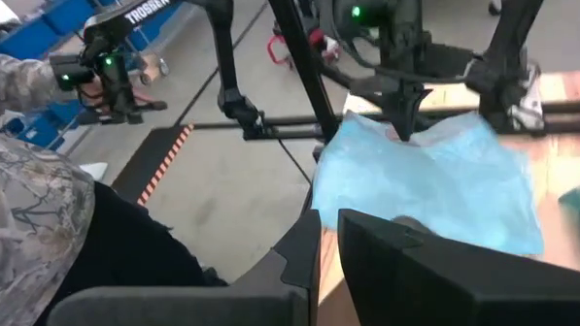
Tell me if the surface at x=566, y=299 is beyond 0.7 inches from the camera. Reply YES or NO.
YES
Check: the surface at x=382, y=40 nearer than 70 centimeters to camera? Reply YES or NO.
YES
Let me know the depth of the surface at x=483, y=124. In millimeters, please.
about 622 millimeters
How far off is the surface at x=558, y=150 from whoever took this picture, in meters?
about 0.575 meters
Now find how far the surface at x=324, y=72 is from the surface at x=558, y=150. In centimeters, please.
about 47.5 centimeters
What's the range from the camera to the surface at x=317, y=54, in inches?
about 25.9 inches
